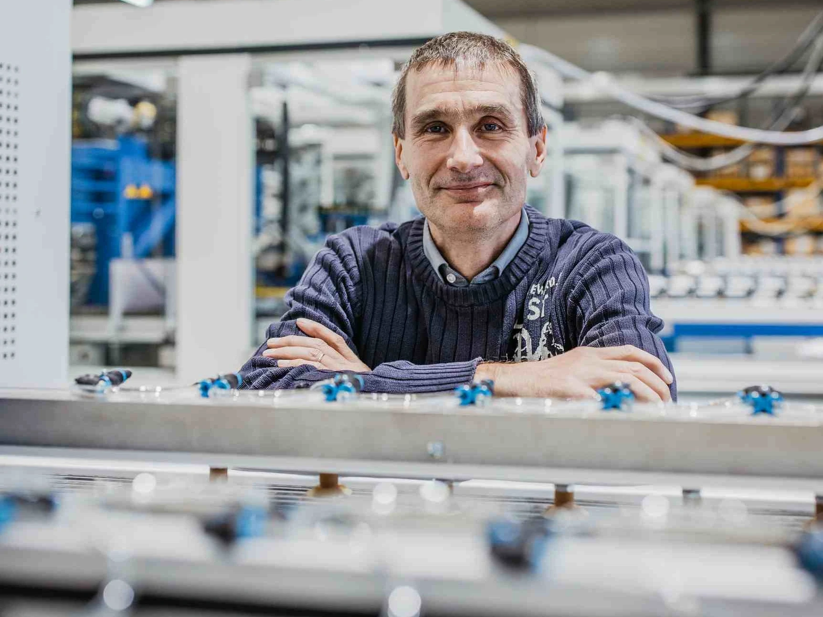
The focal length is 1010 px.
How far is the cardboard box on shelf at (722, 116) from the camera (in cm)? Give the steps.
Edge pixels: (705, 114), (738, 122)
Actual size ≈ 41.1 cm
Apparent size = √((738 − 705)² + (122 − 114)²) = 34 px
Distance = focal length × actual size ÷ apparent size = 1010 × 41.1 ÷ 34 = 1220.9 cm
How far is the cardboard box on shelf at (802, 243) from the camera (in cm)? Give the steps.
Edge pixels: (784, 245), (816, 245)
Actual size ≈ 37.7 cm
Apparent size = 816 − 784 = 32 px
Distance = focal length × actual size ÷ apparent size = 1010 × 37.7 ÷ 32 = 1189.9 cm
